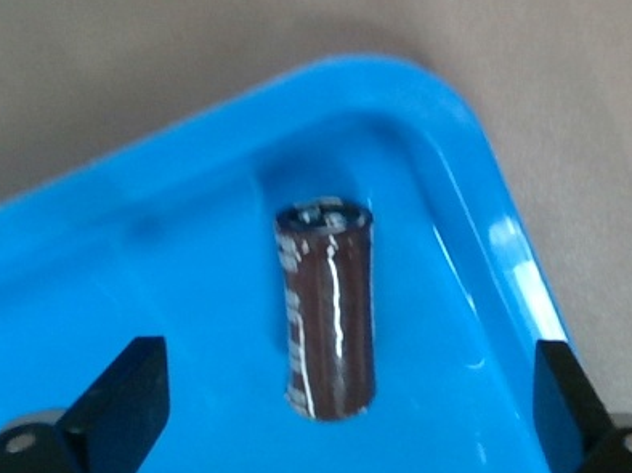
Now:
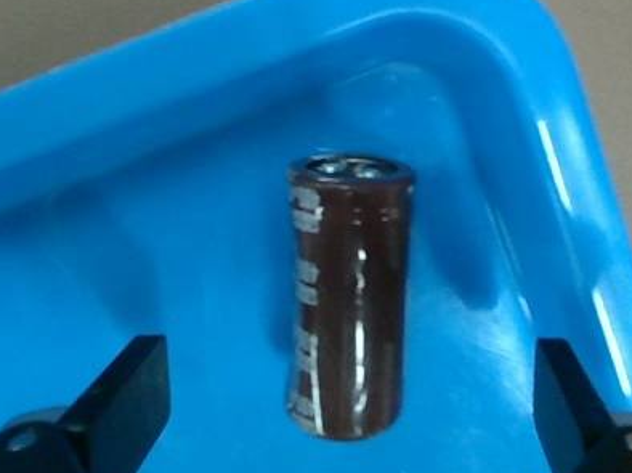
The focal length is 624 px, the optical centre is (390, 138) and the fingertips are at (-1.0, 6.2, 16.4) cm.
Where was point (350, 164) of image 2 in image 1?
[323, 211]
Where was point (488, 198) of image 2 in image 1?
[435, 223]
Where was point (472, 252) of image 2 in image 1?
[426, 268]
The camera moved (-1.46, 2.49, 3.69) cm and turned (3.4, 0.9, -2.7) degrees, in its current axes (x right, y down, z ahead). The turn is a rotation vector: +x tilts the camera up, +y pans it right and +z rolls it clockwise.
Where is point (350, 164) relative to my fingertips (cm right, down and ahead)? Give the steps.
Same point in image 1: (323, 211)
Lens distortion: small
With the camera's turn undone = (323, 211) rotated by (-3.4, -0.9, 2.7) degrees = (308, 245)
Parallax in y = 245 - 164 = 81 px
Pixels from centre = 245 - 138 = 107 px
Depth = (focal length * move down - pixels from centre * move ahead) / parallax = (624 * 2.49 - 107 * 3.69) / 81 = (1553.76 - 394.83) / 81 = 1158.93 / 81 = 14.3 cm
Right of the camera = (x - centre x) * depth / focal length = (350 - 390) * 14.3 / 624 = -0.9 cm
Down from the camera = (y - centre y) * depth / focal length = (164 - 138) * 14.3 / 624 = 0.6 cm
From the fingertips = (right, down, depth) - fingertips = (-0.9, 0.6, 14.3) - (-1.0, 6.2, 16.4) = (0.1, -5.6, -2.1) cm
Between the fingers? no
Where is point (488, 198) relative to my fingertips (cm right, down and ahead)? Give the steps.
Same point in image 1: (435, 223)
Lens distortion: small
With the camera's turn undone = (435, 223) rotated by (-3.4, -0.9, 2.7) degrees = (421, 263)
Parallax in x = 421 - 488 = -67 px
Pixels from centre = 421 - 390 = 31 px
Depth = (focal length * move right - pixels from centre * move ahead) / parallax = (624 * (-1.46) - 31 * 3.69) / (-67) = (-911.04 - 114.39) / (-67) = -1025.43 / (-67) = 15.3 cm
Right of the camera = (x - centre x) * depth / focal length = (488 - 390) * 15.3 / 624 = 2.4 cm
Down from the camera = (y - centre y) * depth / focal length = (198 - 138) * 15.3 / 624 = 1.5 cm
From the fingertips = (right, down, depth) - fingertips = (2.4, 1.5, 15.3) - (-1.0, 6.2, 16.4) = (3.4, -4.7, -1.1) cm
Between the fingers? no
